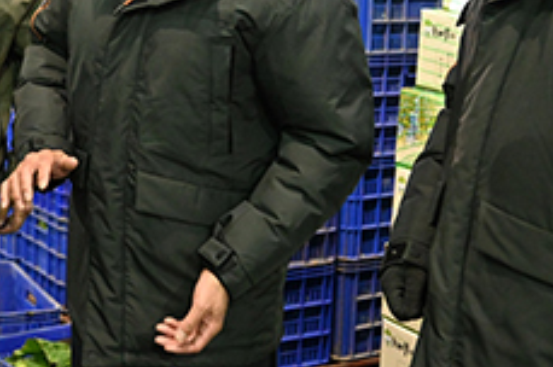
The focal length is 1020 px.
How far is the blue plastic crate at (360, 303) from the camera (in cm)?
396.5
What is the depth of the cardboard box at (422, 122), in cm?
321.7
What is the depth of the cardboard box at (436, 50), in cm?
315.8
